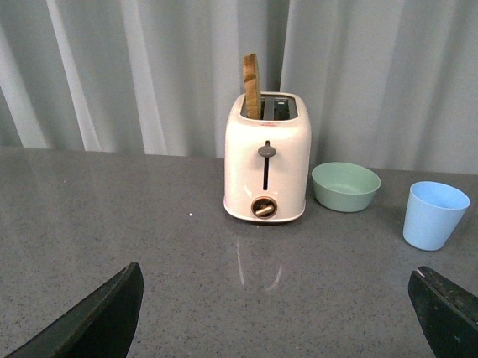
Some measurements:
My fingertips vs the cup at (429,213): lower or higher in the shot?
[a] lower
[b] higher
a
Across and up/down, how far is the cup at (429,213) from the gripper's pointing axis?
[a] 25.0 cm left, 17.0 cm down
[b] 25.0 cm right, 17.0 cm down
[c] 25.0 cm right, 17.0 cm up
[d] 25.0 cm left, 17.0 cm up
b
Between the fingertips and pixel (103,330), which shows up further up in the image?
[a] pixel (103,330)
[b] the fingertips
b
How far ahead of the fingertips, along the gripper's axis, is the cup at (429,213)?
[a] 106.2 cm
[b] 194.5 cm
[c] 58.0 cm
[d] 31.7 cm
d
